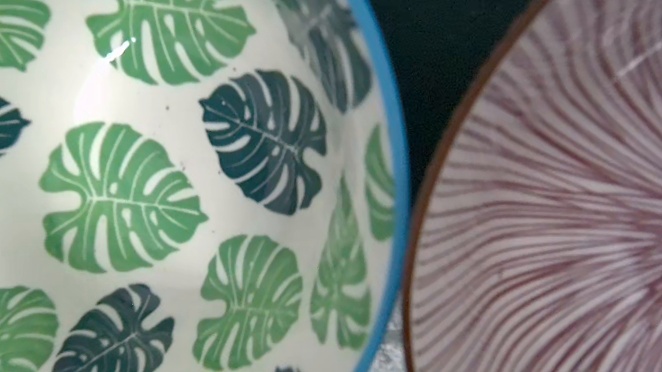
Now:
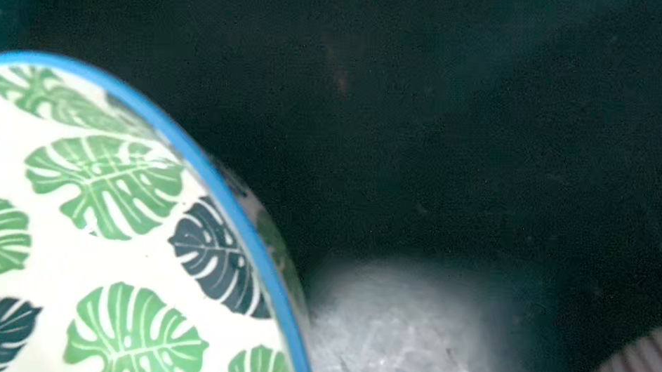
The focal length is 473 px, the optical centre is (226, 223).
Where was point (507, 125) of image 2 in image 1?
out of view
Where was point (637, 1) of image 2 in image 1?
out of view
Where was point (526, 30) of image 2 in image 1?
out of view
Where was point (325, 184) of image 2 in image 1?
out of view
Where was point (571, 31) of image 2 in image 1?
out of view
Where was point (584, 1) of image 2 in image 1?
out of view
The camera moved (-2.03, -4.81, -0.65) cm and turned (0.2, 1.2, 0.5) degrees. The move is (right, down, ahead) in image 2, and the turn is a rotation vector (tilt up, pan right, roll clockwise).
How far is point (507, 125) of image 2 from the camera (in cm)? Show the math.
Match in image 1: out of view, so can't triangulate
Estimated depth ≈ 11.3 cm
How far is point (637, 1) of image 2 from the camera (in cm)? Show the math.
Match in image 1: out of view, so can't triangulate
Estimated depth ≈ 9.9 cm
